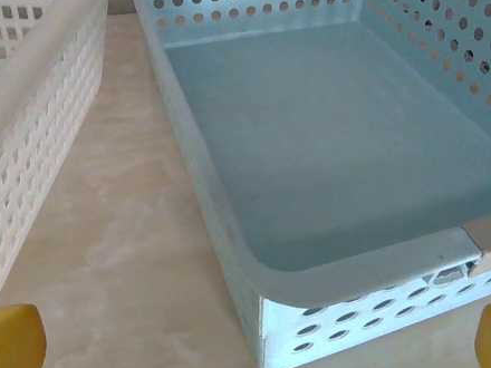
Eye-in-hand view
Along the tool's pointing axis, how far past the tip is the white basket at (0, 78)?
0.068 m.
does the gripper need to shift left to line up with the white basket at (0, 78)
Yes.
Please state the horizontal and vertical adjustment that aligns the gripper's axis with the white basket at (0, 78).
0.083 m to the left, 0.036 m up.
